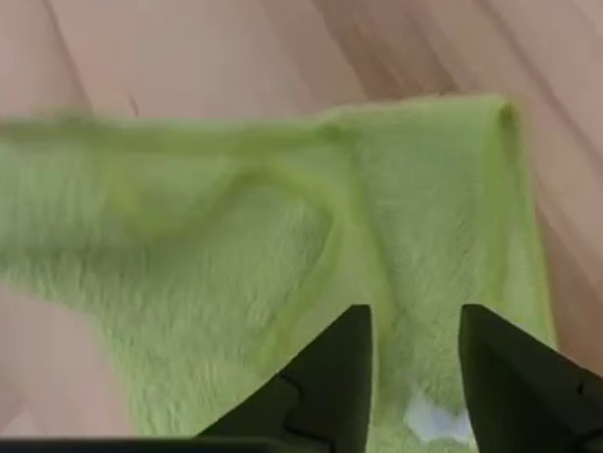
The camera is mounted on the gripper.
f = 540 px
Robot, is the white tag near column 425, row 419 under 49 mm from your finger tips?
[1] No [2] Yes
[1]
